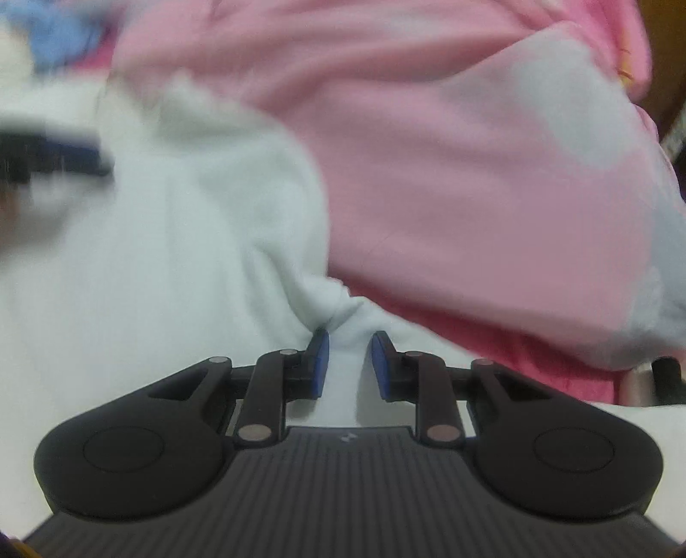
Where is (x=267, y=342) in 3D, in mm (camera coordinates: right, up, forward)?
(-34, -29, 127)

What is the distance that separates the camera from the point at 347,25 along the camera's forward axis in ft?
0.44

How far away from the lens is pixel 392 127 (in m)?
0.14

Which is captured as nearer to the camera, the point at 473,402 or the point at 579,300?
the point at 473,402

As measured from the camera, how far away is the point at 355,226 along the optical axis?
14.0 centimetres

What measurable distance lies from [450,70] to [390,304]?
122 mm

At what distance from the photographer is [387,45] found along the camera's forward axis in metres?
0.13

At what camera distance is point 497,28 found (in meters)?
0.12

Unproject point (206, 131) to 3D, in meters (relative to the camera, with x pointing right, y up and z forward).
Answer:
(-0.079, 0.077, 0.151)

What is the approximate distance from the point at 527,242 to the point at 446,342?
0.190ft

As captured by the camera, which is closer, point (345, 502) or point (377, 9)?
point (345, 502)

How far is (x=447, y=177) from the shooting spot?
0.431ft

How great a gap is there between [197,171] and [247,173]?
0.03 metres

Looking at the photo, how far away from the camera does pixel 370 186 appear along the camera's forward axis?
138 mm

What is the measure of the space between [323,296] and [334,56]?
11.9 centimetres

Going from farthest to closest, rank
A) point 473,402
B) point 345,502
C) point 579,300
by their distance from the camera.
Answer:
point 579,300 → point 473,402 → point 345,502

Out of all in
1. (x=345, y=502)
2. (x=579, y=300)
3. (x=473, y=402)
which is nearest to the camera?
(x=345, y=502)

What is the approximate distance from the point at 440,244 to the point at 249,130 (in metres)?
0.11

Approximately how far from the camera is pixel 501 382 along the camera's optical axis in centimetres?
8.0

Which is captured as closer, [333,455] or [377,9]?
[333,455]

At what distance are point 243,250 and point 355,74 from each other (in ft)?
0.34

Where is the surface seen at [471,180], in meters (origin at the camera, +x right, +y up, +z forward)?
(0.053, 0.041, 0.130)

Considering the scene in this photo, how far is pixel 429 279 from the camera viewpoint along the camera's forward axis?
0.433 ft
